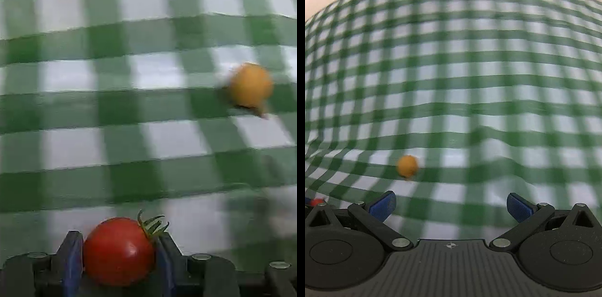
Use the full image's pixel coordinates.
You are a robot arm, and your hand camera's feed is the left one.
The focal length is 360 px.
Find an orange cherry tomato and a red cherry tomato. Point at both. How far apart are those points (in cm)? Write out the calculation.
Orange cherry tomato: pixel (250, 85), depth ≈ 21.9 cm
Red cherry tomato: pixel (118, 251), depth ≈ 13.7 cm
Offset across the image ≈ 11.8 cm
Depth offset = 21.9 − 13.7 = 8.2 cm
Straight-line distance = √(offset across the image² + depth offset²) = √(11.8² + 8.2²) = 14.4 cm
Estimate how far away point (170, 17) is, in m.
0.247
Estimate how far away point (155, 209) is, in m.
0.185
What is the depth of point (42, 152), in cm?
20.1
